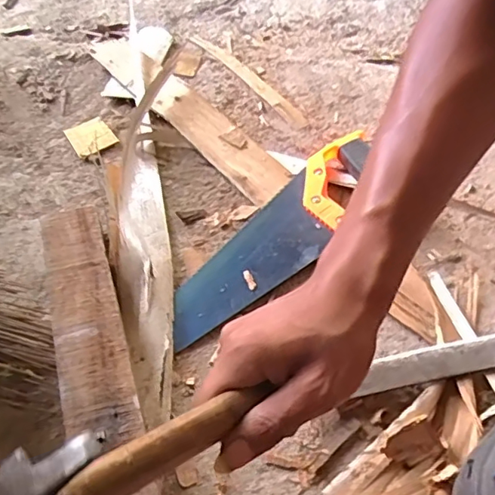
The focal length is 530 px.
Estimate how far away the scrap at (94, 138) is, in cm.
69.8
